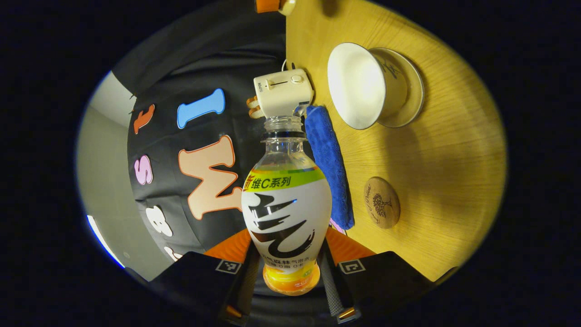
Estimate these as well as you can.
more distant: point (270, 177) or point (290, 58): point (290, 58)
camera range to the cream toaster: 39.4cm
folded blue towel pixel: (329, 168)
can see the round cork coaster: yes
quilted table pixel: no quilted table in view
